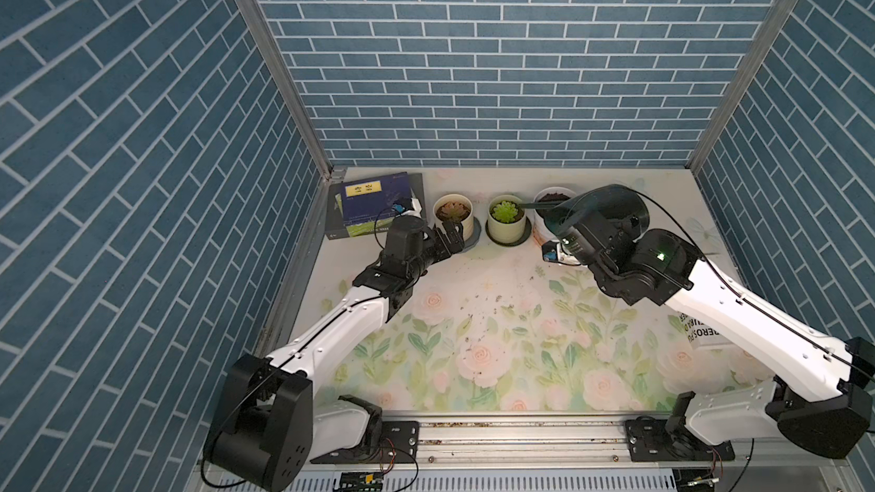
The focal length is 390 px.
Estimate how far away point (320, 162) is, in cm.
122.1
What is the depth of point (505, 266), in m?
1.01
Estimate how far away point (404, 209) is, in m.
0.76
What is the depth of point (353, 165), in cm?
127.1
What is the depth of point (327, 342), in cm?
48.7
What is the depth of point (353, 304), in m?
0.56
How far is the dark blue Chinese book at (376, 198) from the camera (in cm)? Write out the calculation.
Real span ≈ 18.2 cm
Edges: (342, 204), (410, 191)
Span in pixels = sqrt((410 - 342)^2 + (204 - 191)^2) = 69 px
Distance = focal length * real span / span in pixels = 390 * 18.2 / 69 = 102.9 cm
